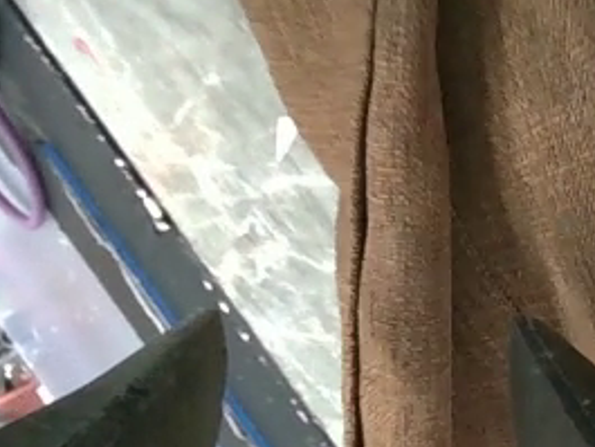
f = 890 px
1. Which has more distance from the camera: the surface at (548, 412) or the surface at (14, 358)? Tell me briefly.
the surface at (14, 358)
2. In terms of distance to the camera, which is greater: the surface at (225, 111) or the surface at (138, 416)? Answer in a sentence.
The surface at (225, 111) is deeper.
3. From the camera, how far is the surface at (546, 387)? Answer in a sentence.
I'd estimate 11.2 centimetres.
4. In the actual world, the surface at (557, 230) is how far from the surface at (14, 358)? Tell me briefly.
Estimated: 75.7 centimetres.
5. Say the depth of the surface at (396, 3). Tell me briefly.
Roughly 15.4 centimetres from the viewpoint.
